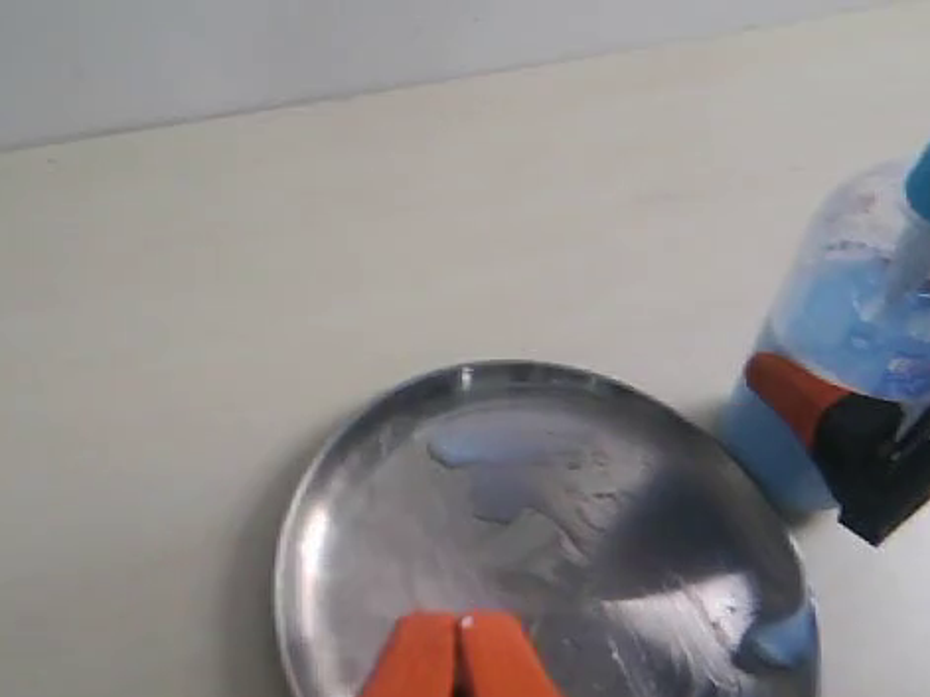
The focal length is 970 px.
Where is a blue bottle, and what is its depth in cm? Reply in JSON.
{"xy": [917, 261], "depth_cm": 37.4}
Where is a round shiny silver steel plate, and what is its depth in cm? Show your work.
Location: (540, 492)
Edges: (292, 505), (818, 664)
Size in the image = sqrt((818 - 292)**2 + (664 - 505)**2) = 550 px
Physical size ~ 25.6 cm
Depth = focal length * physical size / size in the image = 970 * 25.6 / 550 = 45.1 cm
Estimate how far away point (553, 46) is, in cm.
68.5
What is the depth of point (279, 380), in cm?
50.1
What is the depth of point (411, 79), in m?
0.647
